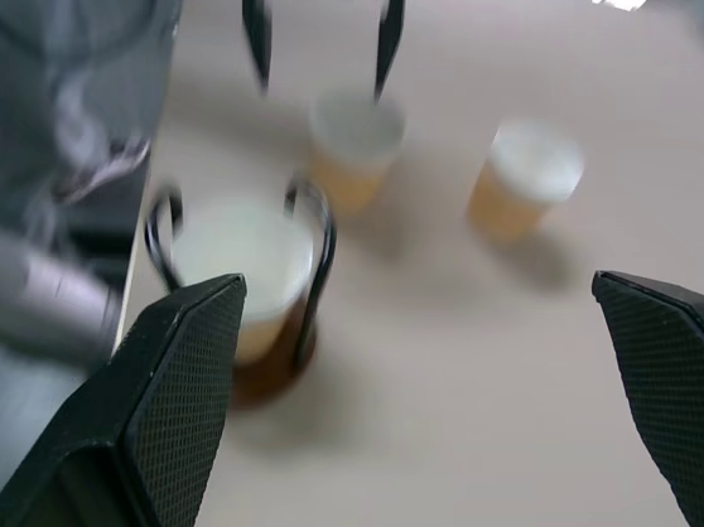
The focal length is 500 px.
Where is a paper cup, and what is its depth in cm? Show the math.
Location: (522, 180)
Opposite edges: (485, 165), (560, 202)
Size in the image = sqrt((560 - 485)^2 + (202 - 165)^2) = 84 px
Real size ≈ 6.2 cm
Depth = focal length * real size / size in the image = 500 * 6.2 / 84 = 36.9 cm
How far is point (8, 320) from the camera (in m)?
0.471
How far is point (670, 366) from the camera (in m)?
0.078
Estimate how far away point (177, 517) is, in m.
0.068
